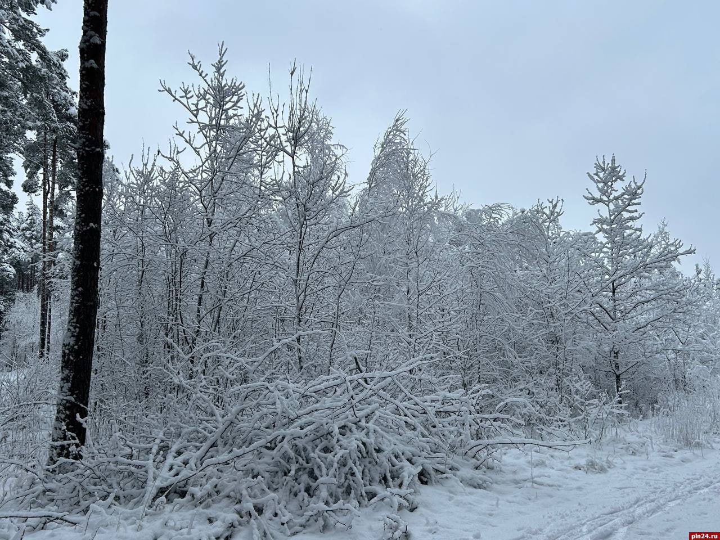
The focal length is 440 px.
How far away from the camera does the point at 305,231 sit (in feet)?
21.6

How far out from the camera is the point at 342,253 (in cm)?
778

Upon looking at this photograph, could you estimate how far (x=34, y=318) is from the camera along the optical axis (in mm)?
27969

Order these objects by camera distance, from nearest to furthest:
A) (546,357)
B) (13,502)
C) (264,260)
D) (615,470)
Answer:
(13,502) → (615,470) → (264,260) → (546,357)

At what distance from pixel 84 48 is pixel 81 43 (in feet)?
0.22

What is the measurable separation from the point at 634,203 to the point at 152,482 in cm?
1224

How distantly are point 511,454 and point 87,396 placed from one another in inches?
213

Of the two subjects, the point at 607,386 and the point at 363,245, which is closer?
the point at 363,245

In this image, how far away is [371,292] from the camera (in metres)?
8.93

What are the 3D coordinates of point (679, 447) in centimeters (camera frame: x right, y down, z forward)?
(481, 267, 661)

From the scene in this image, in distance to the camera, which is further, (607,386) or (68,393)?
(607,386)

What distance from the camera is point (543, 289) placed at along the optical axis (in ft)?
32.9

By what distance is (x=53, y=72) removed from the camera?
14.9 meters

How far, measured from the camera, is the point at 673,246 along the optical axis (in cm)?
1101

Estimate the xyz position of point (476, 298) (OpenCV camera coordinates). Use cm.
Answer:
(254, 63, 957)

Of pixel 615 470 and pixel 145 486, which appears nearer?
pixel 145 486

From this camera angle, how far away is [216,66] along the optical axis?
22.7 feet

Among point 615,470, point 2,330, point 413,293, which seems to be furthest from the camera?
point 2,330

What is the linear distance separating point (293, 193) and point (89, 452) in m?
4.04

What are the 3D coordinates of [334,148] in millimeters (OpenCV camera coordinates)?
(-612, -2962, 10734)

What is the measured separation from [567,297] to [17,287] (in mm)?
58413

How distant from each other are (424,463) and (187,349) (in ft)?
12.5

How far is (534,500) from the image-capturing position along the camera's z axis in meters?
4.38
